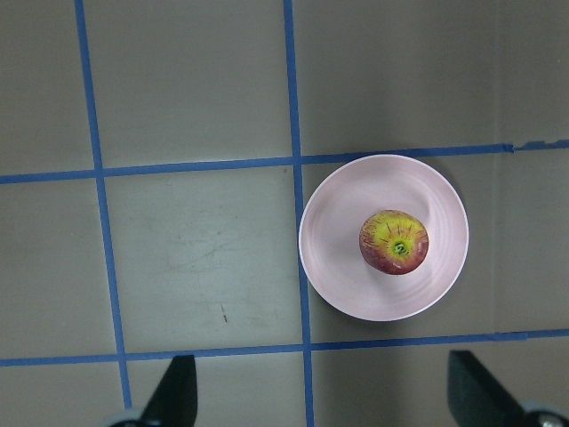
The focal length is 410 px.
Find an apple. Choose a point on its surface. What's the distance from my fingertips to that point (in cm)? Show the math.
Where the fingertips would meet: at (318, 362), depth ≈ 16.0 cm
Apple: at (394, 242), depth ≈ 43.7 cm
Ahead = object depth - fingertip depth = 43.7 - 16.0 = 27.7 cm
Right of the fingertips ≈ 10.1 cm
Down from the fingertips ≈ -2.7 cm
Straight-line distance = √(ahead² + right² + down²) = √(27.7² + 10.1² + (-2.7)²) = 29.6 cm
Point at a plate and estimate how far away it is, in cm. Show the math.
Position in the image: (337, 267)
Opposite edges: (299, 238), (468, 238)
Size in pixels = 468 - 299 = 169 px
True size ≈ 19.9 cm
Depth = focal length × true size / size in pixels = 410 × 19.9 / 169 = 48.3 cm
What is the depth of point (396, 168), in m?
0.485
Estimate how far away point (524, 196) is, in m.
0.500
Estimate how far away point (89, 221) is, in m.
0.510
